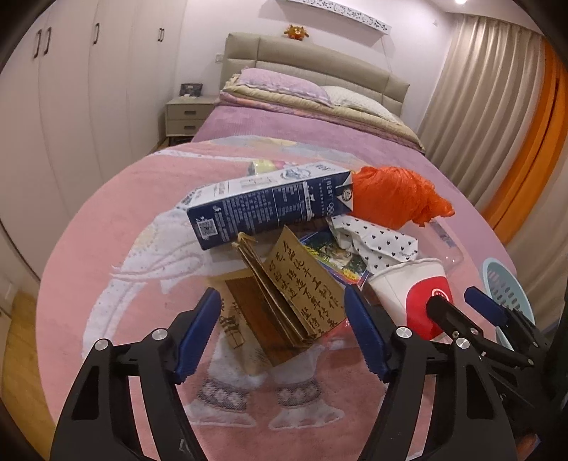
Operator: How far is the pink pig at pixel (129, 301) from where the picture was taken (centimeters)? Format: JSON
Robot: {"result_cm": null}
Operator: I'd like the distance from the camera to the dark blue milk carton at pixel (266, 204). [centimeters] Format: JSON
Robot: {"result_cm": 16.1}
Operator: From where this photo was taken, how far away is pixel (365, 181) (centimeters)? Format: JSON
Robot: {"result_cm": 19.1}
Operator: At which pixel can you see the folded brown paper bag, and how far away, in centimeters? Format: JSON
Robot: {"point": [294, 287], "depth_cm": 14.4}
